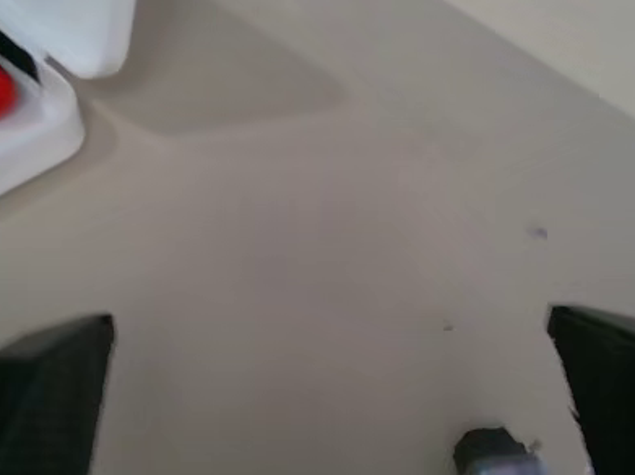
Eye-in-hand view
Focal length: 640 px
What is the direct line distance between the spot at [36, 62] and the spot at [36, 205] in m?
~0.057 meters

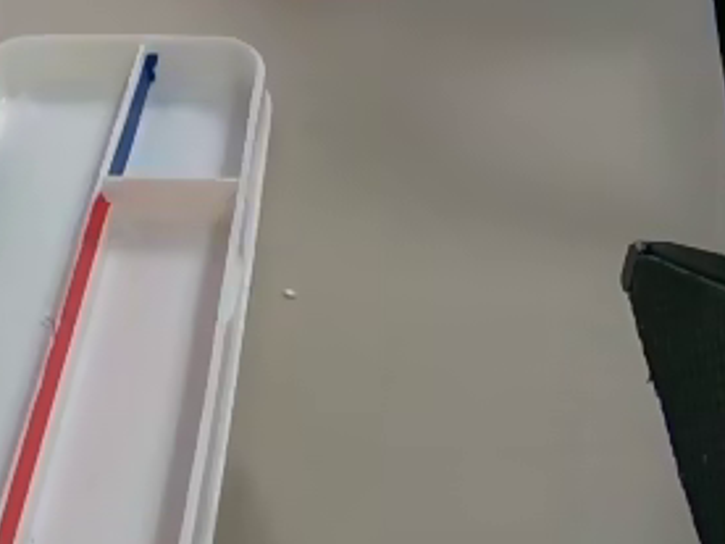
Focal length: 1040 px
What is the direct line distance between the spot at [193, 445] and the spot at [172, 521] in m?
~0.019 meters

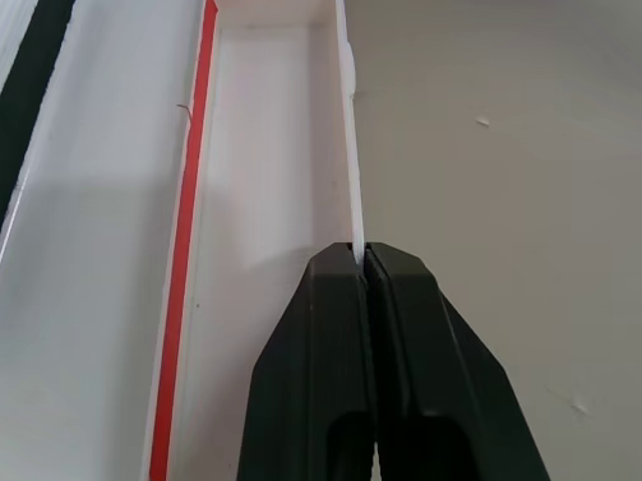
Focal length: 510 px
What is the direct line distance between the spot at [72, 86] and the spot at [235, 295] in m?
~0.078 meters

